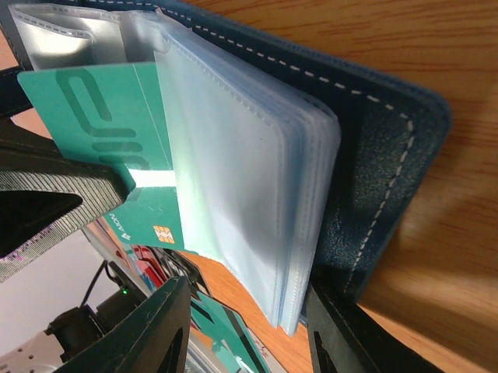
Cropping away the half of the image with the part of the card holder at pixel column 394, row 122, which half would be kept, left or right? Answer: Left.
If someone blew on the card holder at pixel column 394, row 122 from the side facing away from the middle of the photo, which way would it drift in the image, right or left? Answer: Left.
